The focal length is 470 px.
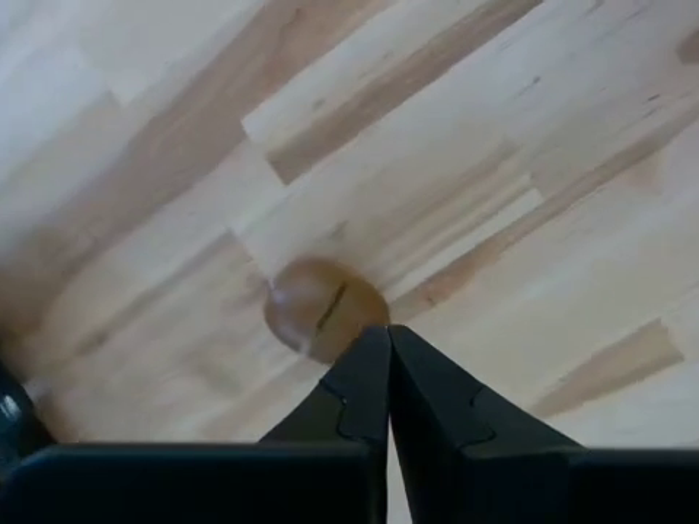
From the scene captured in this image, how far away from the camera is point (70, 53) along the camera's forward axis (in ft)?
0.819

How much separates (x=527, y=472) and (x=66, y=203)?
291mm

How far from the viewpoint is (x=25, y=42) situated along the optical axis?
24.9cm

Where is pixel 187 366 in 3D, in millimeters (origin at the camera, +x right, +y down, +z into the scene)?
(-99, 63, 283)

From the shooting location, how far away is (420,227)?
0.877ft

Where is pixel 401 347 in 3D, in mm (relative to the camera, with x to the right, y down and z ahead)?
(10, 16, 89)

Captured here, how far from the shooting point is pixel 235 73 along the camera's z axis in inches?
9.91

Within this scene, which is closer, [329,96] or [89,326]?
[329,96]

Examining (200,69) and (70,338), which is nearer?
(200,69)

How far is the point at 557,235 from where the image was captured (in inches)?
10.55

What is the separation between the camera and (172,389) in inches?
11.27

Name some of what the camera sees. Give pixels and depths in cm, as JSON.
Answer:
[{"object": "fruit", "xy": [324, 307], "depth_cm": 23.5}]

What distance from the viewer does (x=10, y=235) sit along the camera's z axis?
0.269 metres

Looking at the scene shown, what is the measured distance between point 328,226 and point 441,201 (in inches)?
2.55

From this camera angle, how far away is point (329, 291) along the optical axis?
0.239 m

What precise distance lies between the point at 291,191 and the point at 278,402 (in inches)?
5.05

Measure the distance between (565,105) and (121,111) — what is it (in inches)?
9.48
